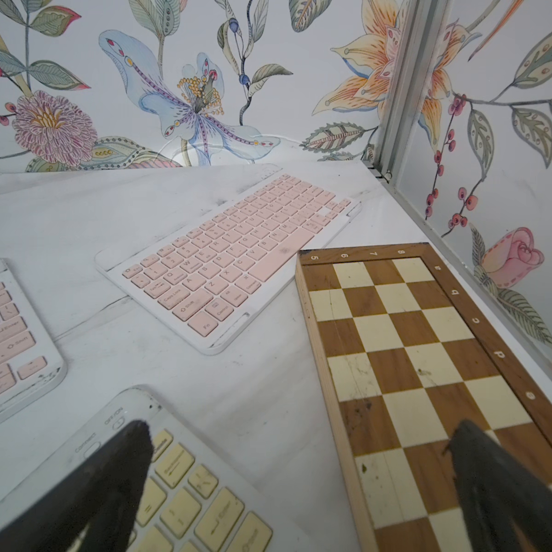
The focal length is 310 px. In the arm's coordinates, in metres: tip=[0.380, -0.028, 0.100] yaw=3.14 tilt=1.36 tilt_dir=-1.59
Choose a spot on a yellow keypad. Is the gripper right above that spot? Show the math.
Yellow keypad: at (181, 510)
Going straight down, the gripper lands at: (287, 529)
Offset right in the picture ≈ -0.052 m
Offset up in the picture ≈ 0.005 m
Picture right, in the arm's axes = (cos(yaw), sin(yaw)) = (cos(3.14), sin(3.14)) = (-1.000, 0.002)
Picture up, in the arm's axes = (-sin(yaw), cos(yaw)) = (-0.002, -1.000)
Move = offset right · picture right + offset up · picture up = -0.052 · (-1.000, 0.002) + 0.005 · (-0.002, -1.000) = (0.052, -0.005) m
Target = tip + move = (0.380, -0.028) + (0.052, -0.005) = (0.432, -0.033) m
Distance to move = √(0.052² + (-0.005)²) = 0.052 m
Lined up (within 0.02 m)? 0.052 ≥ 0.02, so no
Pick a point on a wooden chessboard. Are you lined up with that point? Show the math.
Wooden chessboard: at (417, 366)
Going straight down, the gripper lands at: (287, 529)
Offset right in the picture ≈ 0.075 m
Offset up in the picture ≈ 0.068 m
Picture right, in the arm's axes = (cos(yaw), sin(yaw)) = (cos(3.14), sin(3.14)) = (-1.000, 0.002)
Picture up, in the arm's axes = (-sin(yaw), cos(yaw)) = (-0.002, -1.000)
Move = offset right · picture right + offset up · picture up = 0.075 · (-1.000, 0.002) + 0.068 · (-0.002, -1.000) = (-0.075, -0.068) m
Target = tip + move = (0.380, -0.028) + (-0.075, -0.068) = (0.305, -0.096) m
Distance to move = √((-0.075)² + (-0.068)²) = 0.101 m
Lined up (within 0.02 m)? 0.101 ≥ 0.02, so no
